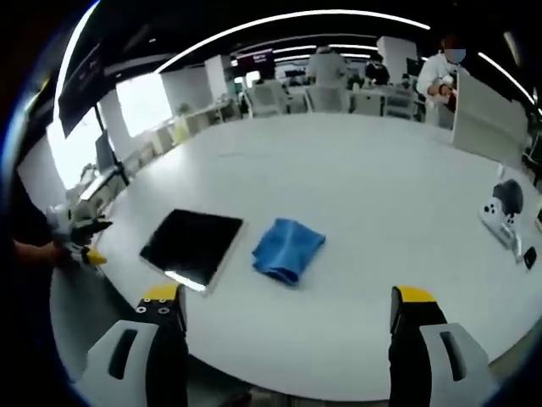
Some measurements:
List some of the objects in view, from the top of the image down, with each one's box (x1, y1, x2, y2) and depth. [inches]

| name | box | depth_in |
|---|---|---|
| computer monitor | [237, 49, 275, 77] | 84.3 |
| computer monitor | [285, 70, 306, 78] | 197.1 |
| white office chair | [245, 83, 287, 117] | 76.7 |
| white office chair | [305, 86, 351, 113] | 62.3 |
| white office chair | [352, 92, 383, 116] | 84.3 |
| white office chair | [152, 125, 174, 155] | 145.5 |
| white office chair | [139, 142, 157, 168] | 145.0 |
| black tablet | [140, 209, 243, 292] | 11.9 |
| blue cloth | [252, 218, 325, 286] | 9.8 |

